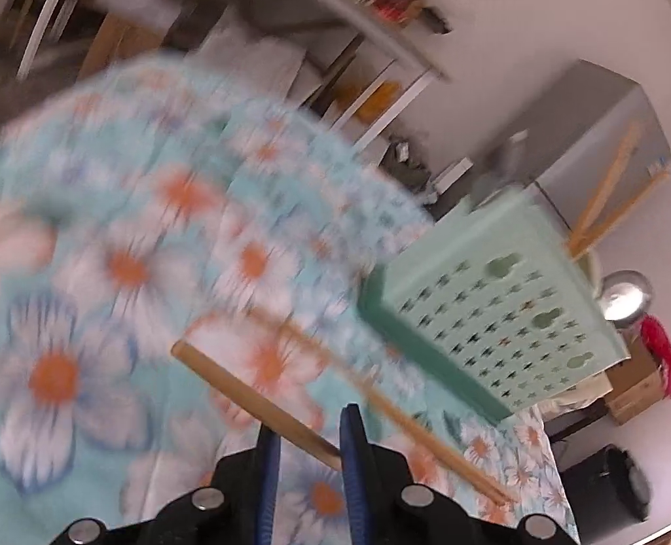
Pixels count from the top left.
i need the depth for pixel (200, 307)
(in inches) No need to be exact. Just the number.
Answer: 6
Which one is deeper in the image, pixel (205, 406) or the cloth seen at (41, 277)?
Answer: pixel (205, 406)
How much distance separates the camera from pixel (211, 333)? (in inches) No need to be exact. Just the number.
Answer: 6
